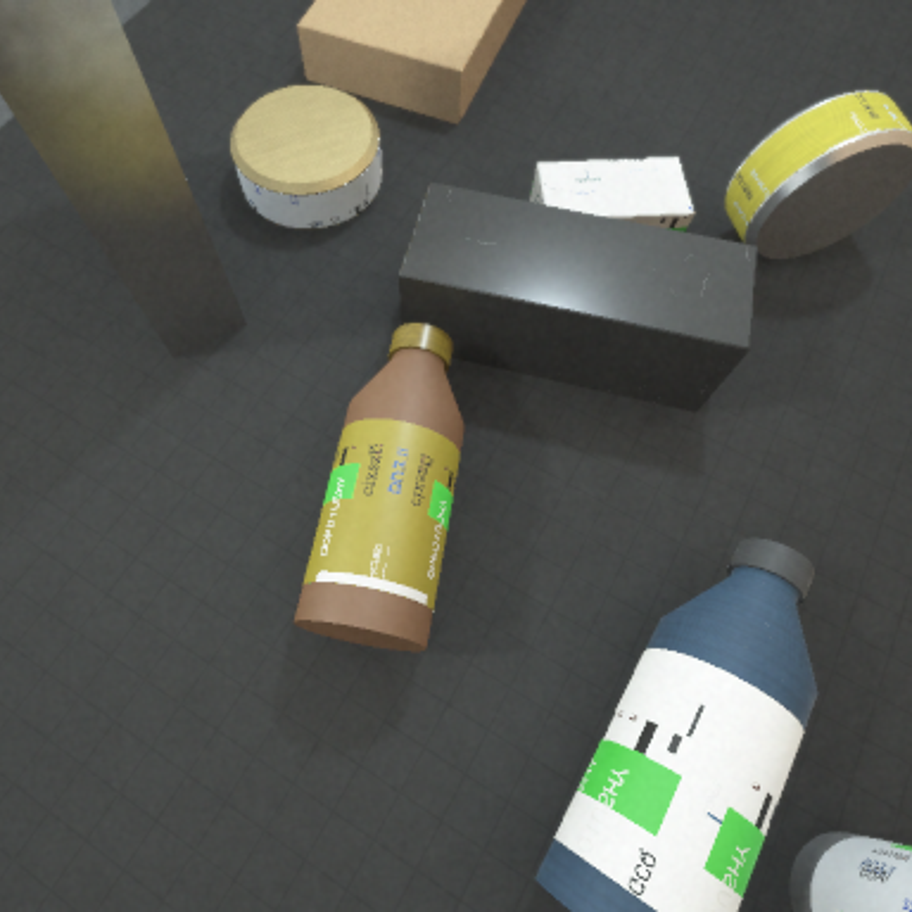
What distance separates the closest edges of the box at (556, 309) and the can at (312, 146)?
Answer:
5 centimeters
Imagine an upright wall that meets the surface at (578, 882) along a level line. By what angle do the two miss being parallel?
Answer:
40°
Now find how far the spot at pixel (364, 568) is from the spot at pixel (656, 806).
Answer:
13 centimeters
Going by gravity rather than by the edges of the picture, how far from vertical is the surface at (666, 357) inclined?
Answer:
0°
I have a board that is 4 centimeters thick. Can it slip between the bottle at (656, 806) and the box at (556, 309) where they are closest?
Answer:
yes
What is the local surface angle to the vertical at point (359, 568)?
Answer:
85°
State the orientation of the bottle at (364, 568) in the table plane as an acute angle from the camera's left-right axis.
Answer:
81°
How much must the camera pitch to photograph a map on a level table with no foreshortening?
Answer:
23°
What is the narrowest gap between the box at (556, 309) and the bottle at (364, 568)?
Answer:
1 centimeter
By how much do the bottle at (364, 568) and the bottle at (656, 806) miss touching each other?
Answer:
8 centimeters
